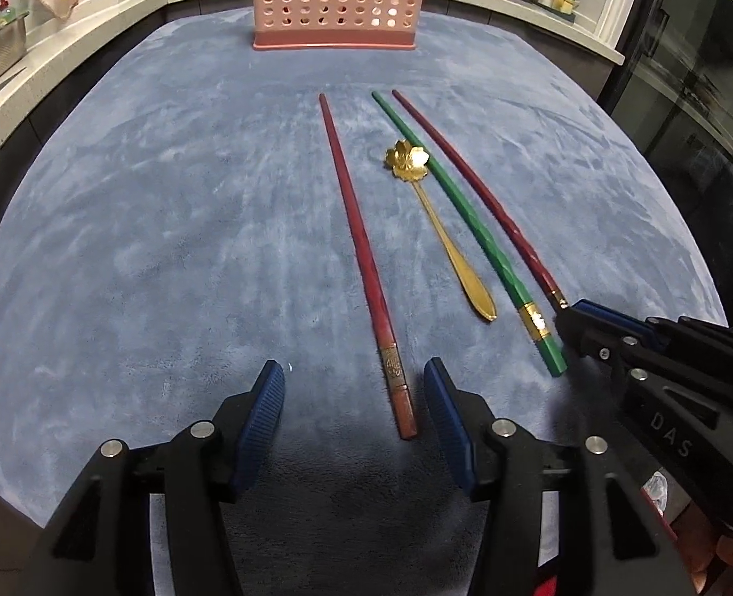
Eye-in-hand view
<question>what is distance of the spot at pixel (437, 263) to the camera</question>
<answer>16.1 centimeters</answer>
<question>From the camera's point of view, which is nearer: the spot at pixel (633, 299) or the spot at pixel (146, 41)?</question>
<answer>the spot at pixel (633, 299)</answer>
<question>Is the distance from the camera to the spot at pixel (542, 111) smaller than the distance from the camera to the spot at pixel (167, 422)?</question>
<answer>no</answer>
